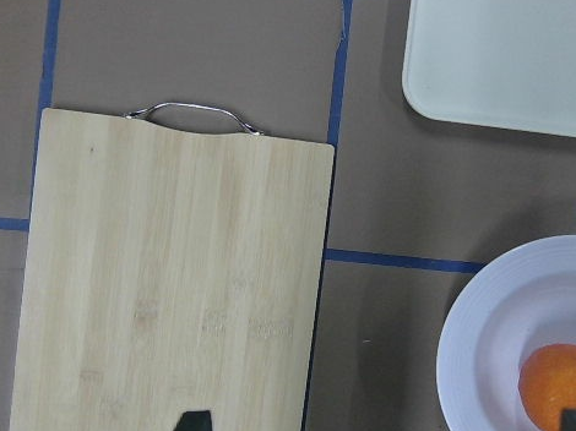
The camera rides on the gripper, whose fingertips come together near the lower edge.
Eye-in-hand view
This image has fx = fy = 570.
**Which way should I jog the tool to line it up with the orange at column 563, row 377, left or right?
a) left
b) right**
b) right

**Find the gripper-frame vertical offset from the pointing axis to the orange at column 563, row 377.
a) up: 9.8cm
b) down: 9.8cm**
b) down: 9.8cm

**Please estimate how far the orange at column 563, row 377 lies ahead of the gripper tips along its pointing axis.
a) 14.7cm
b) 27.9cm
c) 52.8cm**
b) 27.9cm

